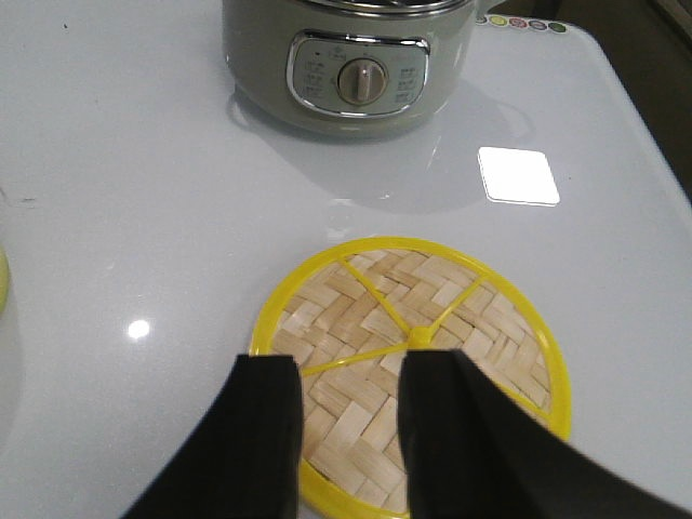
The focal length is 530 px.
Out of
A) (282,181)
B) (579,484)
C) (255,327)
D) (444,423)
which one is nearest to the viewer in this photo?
(579,484)

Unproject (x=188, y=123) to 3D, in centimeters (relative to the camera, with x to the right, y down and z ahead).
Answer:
(-14.8, -11.9, 51.4)

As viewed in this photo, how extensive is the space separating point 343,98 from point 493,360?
0.808 ft

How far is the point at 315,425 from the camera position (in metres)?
0.32

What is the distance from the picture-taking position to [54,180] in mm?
448

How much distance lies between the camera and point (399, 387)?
109mm

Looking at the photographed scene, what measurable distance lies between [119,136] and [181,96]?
8.1 centimetres

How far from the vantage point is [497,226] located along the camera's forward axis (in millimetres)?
480

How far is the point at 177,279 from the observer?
401 mm

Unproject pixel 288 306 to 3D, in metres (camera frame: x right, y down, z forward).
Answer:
(-0.039, 0.042, 0.376)

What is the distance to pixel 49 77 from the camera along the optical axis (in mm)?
531

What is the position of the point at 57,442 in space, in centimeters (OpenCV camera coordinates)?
(-16.9, 11.6, 31.9)

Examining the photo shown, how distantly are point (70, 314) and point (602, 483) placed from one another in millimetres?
378

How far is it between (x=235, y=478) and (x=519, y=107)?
0.60 meters

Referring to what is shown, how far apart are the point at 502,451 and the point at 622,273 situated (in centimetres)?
44.7

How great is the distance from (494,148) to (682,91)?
2.429 ft

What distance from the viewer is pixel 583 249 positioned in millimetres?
475

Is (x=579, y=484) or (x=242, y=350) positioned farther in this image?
(x=242, y=350)

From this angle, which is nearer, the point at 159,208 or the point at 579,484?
the point at 579,484

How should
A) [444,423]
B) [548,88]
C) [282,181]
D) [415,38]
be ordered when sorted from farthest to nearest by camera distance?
1. [548,88]
2. [282,181]
3. [415,38]
4. [444,423]

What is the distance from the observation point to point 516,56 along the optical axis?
0.67 meters

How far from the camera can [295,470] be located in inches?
3.52

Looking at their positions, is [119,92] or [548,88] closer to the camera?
[119,92]
